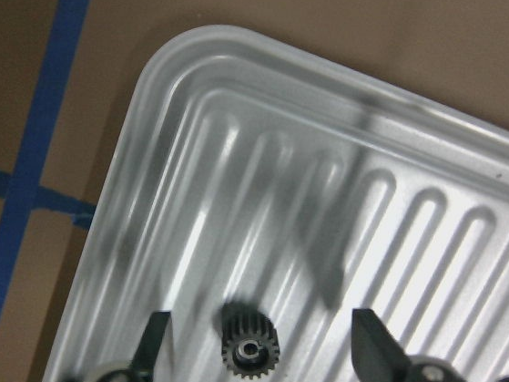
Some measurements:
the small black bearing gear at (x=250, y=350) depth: 15.6 centimeters.
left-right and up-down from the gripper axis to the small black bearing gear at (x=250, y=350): Left by 0.4 centimeters, then down by 0.5 centimeters.
